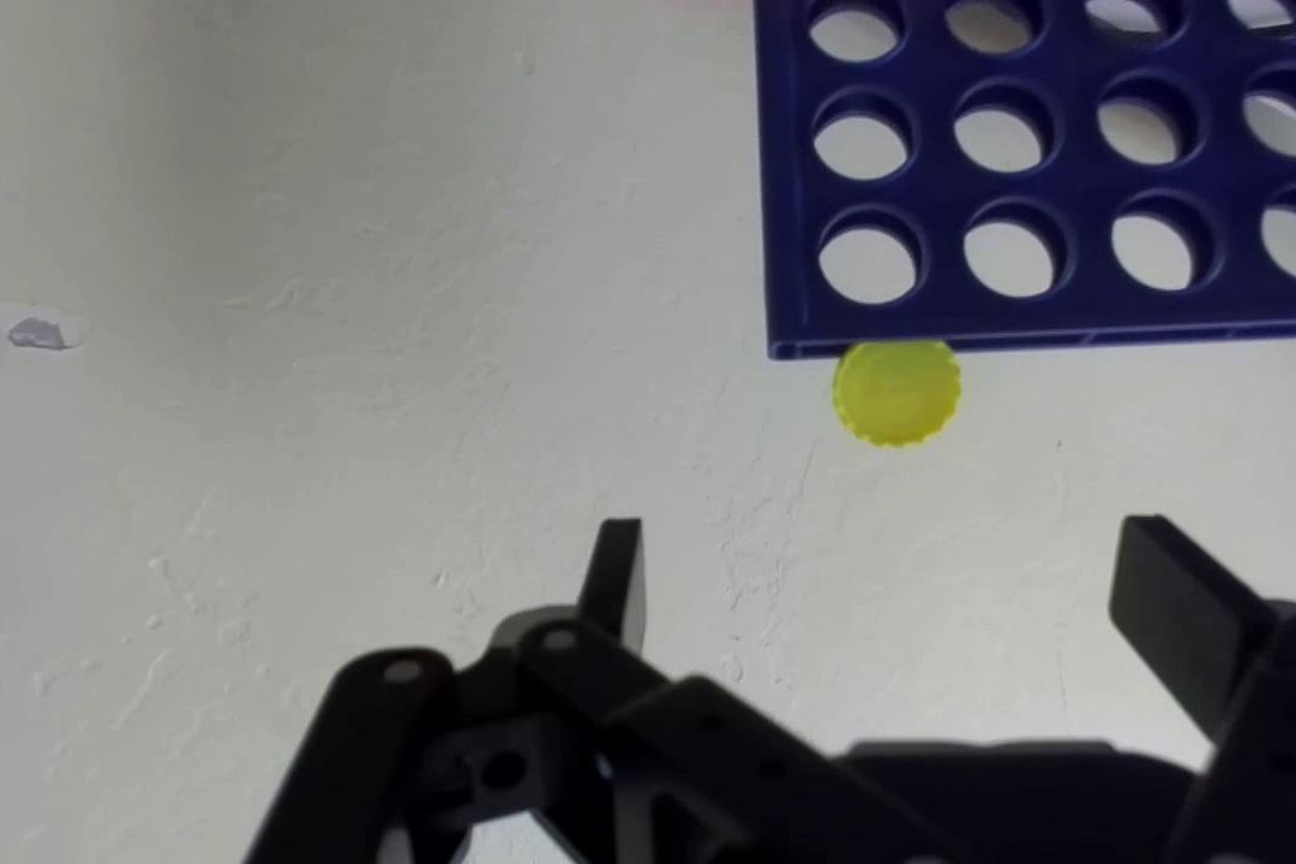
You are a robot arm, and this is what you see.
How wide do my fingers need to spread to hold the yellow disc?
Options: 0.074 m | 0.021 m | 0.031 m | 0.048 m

0.031 m

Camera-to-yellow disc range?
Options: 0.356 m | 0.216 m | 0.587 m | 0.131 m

0.216 m

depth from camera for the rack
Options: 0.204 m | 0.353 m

0.204 m

